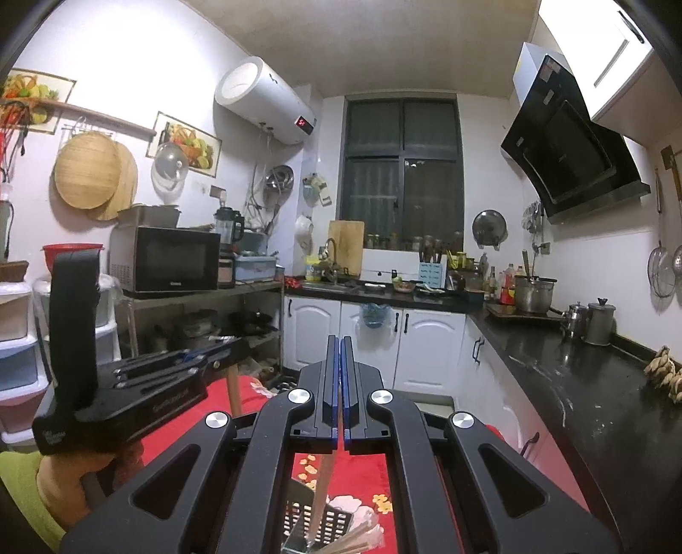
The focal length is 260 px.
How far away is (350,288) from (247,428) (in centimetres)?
186.6

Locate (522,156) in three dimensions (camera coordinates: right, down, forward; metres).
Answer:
(1.048, -0.704, 1.095)

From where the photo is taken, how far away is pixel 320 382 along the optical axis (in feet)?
0.302

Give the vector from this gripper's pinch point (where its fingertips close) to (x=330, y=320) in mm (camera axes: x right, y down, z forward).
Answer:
(-60, 242, 1644)

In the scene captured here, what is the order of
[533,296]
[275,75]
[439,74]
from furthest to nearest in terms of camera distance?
[439,74], [275,75], [533,296]

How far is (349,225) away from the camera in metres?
2.262

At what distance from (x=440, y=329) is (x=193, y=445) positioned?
5.426 ft

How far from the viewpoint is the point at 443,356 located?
5.053ft

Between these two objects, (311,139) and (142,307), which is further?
(311,139)

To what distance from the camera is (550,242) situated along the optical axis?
4.228ft

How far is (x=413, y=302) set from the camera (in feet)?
5.230

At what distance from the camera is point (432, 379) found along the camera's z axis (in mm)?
1583

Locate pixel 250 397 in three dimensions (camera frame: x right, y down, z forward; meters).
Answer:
(-0.242, 0.326, 0.643)

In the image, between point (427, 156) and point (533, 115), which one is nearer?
point (533, 115)

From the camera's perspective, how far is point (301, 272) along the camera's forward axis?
2304mm

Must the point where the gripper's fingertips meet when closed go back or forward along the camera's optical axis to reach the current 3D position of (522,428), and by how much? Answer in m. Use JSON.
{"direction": "forward", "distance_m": 0.319}

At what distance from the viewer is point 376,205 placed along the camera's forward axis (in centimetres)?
236.2

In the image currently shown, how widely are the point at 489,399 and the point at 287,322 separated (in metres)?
1.458

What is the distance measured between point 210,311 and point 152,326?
367mm

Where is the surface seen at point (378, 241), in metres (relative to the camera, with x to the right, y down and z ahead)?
(0.345, -0.330, 2.259)

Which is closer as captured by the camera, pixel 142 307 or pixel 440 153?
pixel 142 307

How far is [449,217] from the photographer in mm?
2086

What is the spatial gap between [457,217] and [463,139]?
73.7cm

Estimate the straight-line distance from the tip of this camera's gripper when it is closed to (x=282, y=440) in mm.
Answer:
72

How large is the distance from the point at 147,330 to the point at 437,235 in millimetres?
2230

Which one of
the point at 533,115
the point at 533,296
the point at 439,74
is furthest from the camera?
the point at 439,74

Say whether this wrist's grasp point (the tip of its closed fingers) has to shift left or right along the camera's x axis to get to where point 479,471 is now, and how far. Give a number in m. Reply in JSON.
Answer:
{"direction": "right", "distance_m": 0.034}
